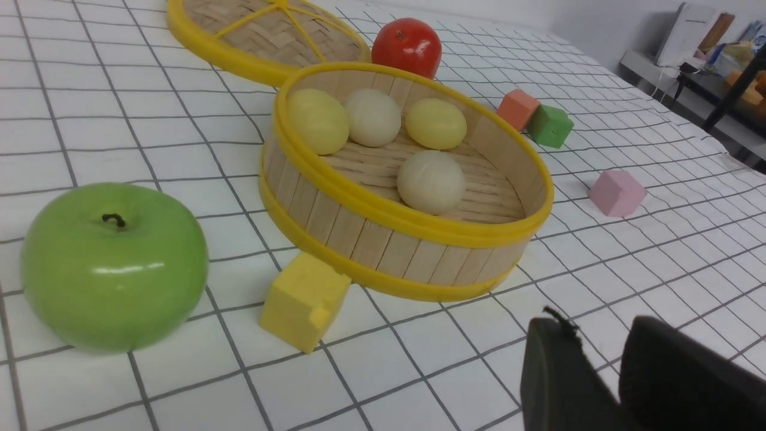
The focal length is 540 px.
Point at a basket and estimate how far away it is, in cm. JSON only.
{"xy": [421, 256], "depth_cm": 33.4}
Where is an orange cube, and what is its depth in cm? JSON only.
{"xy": [519, 105], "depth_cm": 61.7}
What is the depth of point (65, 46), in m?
0.445
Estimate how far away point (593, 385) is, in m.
0.090
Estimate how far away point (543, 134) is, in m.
0.619
